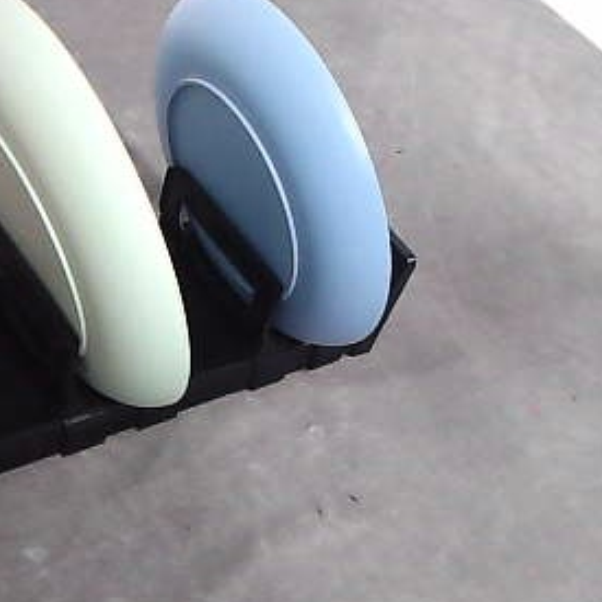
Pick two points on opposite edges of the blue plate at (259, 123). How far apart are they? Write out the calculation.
Physical size ≈ 18.2 cm
Edge pixels: (177, 3), (379, 318)
Size in pixels = √((379 − 177)² + (318 − 3)²) = 374 px
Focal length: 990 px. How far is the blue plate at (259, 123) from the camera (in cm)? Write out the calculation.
Distance = focal length × physical size ÷ size in pixels = 990 × 18.2 ÷ 374 = 48.2 cm
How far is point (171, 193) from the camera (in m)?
0.570
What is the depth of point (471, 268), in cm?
72.0
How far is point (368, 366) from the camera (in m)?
0.615
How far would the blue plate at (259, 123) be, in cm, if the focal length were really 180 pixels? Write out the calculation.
Distance = focal length × physical size ÷ size in pixels = 180 × 18.2 ÷ 374 = 8.8 cm
